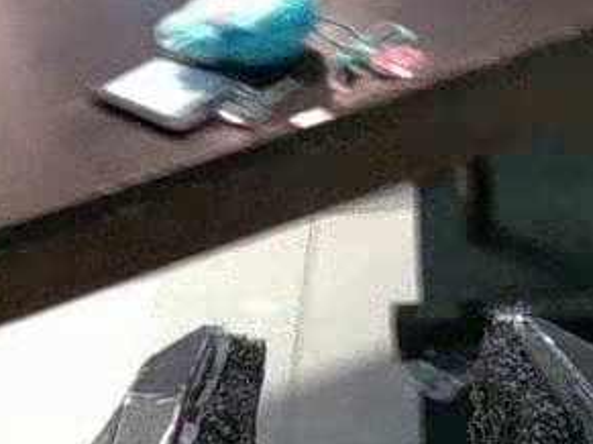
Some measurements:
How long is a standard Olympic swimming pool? 50 metres
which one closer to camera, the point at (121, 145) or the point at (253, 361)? point at (253, 361)
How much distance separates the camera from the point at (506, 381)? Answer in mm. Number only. 99
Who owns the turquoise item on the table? Can't tell from the photo
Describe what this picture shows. A blurry view past two dark gripper fingers shows a dark brown table holding a turquoise item, a flat pale object and some small bits and pieces, with a light floor below.
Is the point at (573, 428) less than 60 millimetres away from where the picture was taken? No.
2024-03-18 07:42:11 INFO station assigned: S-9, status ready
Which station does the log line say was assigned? S-9
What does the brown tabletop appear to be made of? Probably wood or wood veneer
